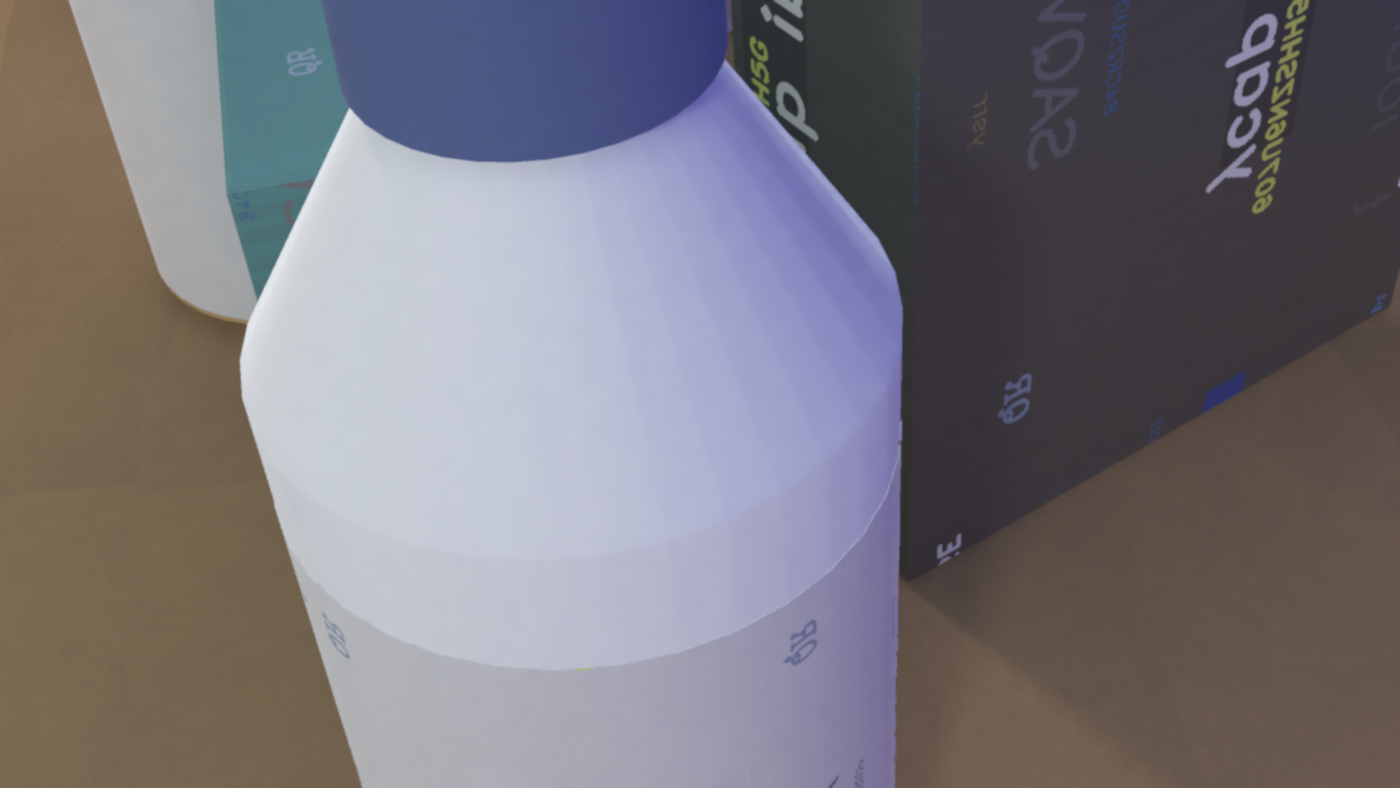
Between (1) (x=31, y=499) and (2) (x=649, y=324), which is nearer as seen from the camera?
(2) (x=649, y=324)

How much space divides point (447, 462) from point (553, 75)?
0.03m

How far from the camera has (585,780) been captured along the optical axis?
155mm

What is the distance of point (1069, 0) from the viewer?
0.20 meters

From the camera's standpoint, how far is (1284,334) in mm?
274

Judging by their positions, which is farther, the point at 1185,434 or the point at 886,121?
the point at 1185,434

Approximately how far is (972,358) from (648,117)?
4.29 inches

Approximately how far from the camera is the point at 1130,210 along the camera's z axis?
233 millimetres

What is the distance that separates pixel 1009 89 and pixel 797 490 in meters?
0.08

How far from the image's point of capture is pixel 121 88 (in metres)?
0.27

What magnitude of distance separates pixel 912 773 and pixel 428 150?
12.7 cm

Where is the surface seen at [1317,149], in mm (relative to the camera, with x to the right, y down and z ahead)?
(85, -34, 251)

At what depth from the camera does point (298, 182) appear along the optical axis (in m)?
0.19

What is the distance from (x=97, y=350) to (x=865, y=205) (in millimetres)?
146

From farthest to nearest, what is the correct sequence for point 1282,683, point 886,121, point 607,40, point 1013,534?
point 1013,534, point 1282,683, point 886,121, point 607,40

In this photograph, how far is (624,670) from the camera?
0.479ft

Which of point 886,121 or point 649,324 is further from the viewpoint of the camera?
point 886,121

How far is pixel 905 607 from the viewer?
0.818 ft

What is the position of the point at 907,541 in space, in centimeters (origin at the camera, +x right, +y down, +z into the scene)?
(2.8, 2.0, 24.6)

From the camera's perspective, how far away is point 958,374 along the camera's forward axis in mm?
231

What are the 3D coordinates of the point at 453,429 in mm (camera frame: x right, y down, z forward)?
(-18, 3, 136)

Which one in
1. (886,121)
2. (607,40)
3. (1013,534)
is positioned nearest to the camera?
(607,40)
